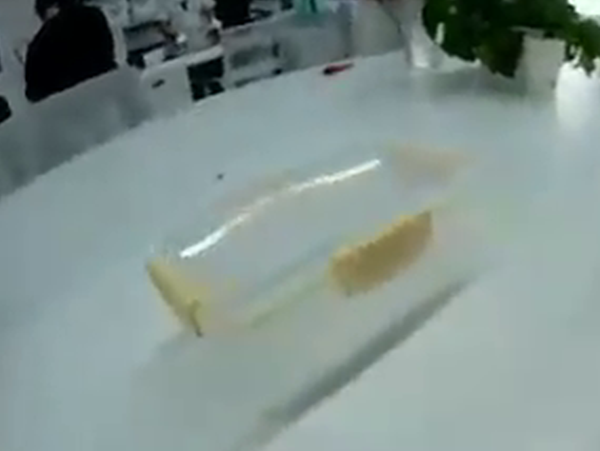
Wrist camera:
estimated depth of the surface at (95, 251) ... 0.444 metres
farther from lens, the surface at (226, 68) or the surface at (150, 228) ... the surface at (226, 68)
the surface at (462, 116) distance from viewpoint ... 0.612 metres
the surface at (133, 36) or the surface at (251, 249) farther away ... the surface at (133, 36)
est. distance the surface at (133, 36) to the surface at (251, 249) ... 4.432 metres
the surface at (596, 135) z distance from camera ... 0.506 metres
